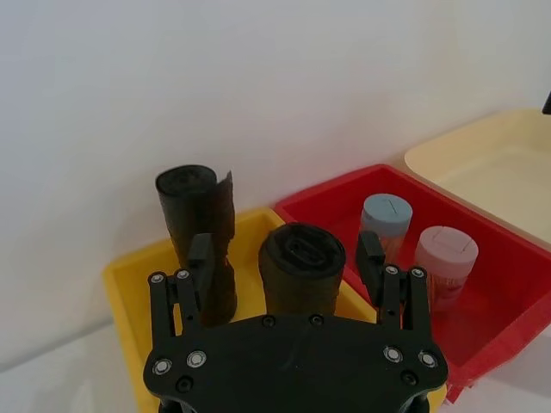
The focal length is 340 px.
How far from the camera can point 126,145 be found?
273mm

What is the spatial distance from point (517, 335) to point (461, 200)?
16.3cm

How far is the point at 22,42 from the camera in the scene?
0.696 ft

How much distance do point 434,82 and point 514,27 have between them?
0.544 ft

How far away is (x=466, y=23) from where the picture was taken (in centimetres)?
42.6

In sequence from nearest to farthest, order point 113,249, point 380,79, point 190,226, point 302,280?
1. point 302,280
2. point 190,226
3. point 113,249
4. point 380,79

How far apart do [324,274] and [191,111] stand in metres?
0.191

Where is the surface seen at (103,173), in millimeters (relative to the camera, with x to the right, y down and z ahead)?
(-139, -23, 271)

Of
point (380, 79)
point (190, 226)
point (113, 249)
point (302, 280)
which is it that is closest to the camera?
point (302, 280)

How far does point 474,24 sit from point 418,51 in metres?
0.101

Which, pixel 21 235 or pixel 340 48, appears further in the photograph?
pixel 340 48

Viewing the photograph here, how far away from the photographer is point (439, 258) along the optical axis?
0.293m

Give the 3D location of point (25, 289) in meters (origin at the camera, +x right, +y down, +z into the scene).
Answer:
(-0.206, 0.072, 0.275)

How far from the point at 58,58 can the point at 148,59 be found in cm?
6.0

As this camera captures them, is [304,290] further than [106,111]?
No

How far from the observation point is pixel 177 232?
0.254 meters

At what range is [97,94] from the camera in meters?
0.246

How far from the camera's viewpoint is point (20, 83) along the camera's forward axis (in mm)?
219

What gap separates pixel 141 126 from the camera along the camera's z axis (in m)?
0.274

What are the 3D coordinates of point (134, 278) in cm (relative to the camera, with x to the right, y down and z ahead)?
(-13.2, 7.2, 31.5)

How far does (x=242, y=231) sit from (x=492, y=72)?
0.449 metres

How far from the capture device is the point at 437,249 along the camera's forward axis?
30.0 cm

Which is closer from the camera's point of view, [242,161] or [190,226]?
[190,226]
